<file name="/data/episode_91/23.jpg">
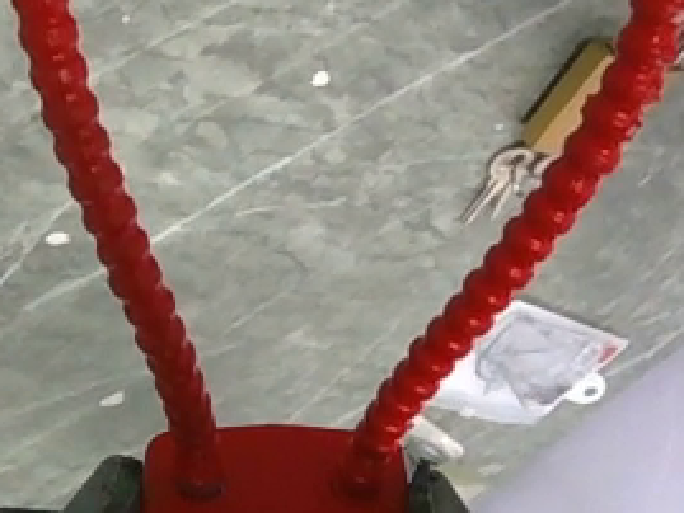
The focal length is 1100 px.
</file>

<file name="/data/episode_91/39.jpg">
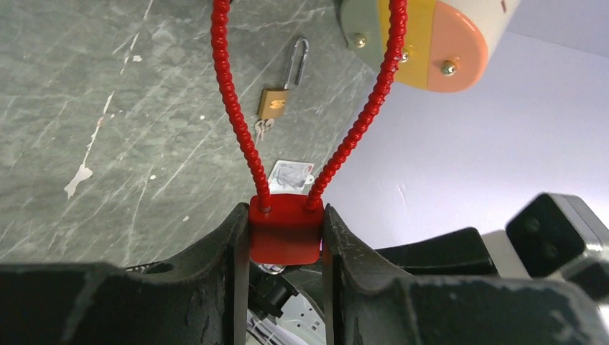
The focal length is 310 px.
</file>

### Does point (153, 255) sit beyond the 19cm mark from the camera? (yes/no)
Yes.

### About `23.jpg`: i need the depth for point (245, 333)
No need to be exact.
~44cm.

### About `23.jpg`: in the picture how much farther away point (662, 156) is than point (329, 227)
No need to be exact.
~10cm.

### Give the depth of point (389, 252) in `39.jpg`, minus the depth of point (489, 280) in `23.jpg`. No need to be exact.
7cm.

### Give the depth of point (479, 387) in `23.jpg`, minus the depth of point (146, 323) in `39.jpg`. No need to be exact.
56cm.

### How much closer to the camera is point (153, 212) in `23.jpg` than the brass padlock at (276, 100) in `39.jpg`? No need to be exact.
13cm.

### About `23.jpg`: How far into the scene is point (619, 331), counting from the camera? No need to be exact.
~66cm.

